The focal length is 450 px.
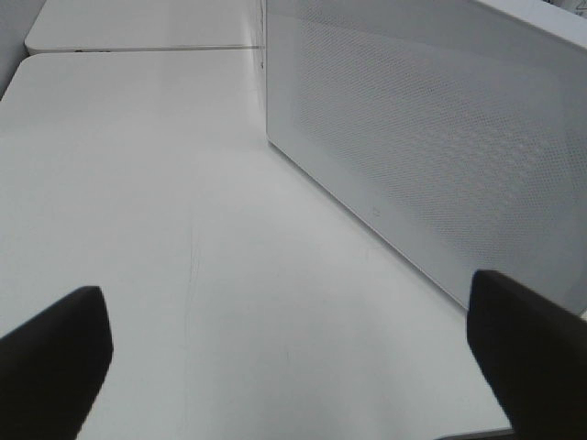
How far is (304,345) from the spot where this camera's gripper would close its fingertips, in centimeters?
26.9

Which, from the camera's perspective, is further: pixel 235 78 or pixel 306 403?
pixel 235 78

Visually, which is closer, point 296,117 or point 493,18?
point 493,18

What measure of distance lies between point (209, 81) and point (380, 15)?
360 mm

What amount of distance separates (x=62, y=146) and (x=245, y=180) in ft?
0.735

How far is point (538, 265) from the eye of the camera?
12.32 inches

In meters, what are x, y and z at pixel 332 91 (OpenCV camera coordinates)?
(0.036, -0.097, 0.404)

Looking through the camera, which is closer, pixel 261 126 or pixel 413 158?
pixel 413 158

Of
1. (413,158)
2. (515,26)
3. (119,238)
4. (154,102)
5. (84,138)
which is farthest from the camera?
(154,102)

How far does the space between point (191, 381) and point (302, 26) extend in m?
0.309

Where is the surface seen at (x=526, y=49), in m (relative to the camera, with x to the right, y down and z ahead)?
(0.130, -0.083, 0.254)

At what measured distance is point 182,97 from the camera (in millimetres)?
608

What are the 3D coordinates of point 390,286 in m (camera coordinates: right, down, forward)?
(0.090, 0.079, 0.415)

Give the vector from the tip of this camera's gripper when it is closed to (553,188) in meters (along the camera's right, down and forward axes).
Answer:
(0.159, -0.039, 0.157)

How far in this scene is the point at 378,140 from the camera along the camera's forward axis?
38.6cm

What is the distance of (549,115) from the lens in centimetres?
26.0

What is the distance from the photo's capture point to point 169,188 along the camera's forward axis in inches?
19.45

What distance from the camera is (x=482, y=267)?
0.355 metres

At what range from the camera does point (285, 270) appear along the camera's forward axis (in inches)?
16.67

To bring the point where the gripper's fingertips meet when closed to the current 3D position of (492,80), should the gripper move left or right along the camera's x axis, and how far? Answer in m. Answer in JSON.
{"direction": "right", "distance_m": 0.122}

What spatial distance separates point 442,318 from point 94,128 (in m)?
0.450

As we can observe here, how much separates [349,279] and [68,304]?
33.6cm

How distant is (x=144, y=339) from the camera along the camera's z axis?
14.78 inches

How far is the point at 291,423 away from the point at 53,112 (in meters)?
0.477

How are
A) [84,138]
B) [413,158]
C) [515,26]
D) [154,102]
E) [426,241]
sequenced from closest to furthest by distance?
[515,26] < [413,158] < [426,241] < [84,138] < [154,102]

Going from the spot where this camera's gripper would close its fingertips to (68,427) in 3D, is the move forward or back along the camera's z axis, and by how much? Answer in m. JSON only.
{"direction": "back", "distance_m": 0.021}

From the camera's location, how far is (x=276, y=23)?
0.424 m
